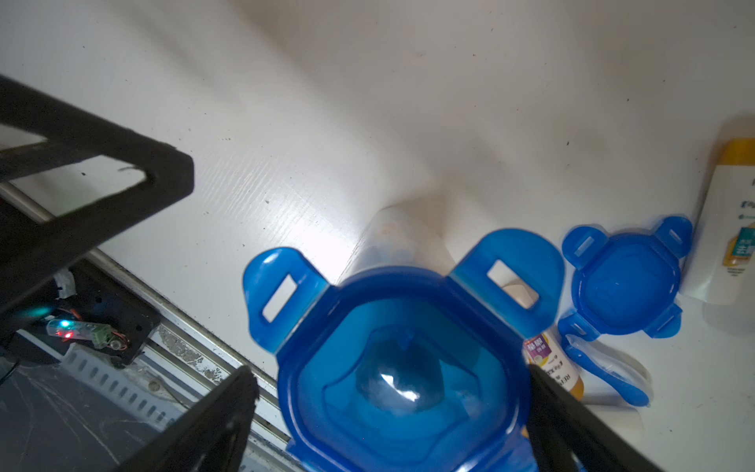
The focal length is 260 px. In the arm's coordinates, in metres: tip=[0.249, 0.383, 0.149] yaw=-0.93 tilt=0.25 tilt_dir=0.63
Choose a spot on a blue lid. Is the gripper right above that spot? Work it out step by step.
Blue lid: pixel (625, 284)
Going straight down, the gripper lands at: (385, 255)
Gap right in the picture ≈ 0.209 m
Gap up in the picture ≈ -0.022 m
Picture right, in the arm's axes = (cos(yaw), sin(yaw)) = (cos(-0.93), sin(-0.93)) = (0.598, -0.802)
Picture up, in the arm's axes = (-sin(yaw), cos(yaw)) = (0.802, 0.598)
Move = gap right * picture right + gap up * picture up = 0.209 * (0.598, -0.802) + (-0.022) * (0.802, 0.598) = (0.107, -0.181) m
New position = tip + move = (0.249, 0.383) + (0.107, -0.181) = (0.356, 0.202) m
Length of the move = sqrt(0.107^2 + (-0.181)^2) = 0.210 m
Lined up (within 0.02 m)? 0.210 >= 0.02, so no
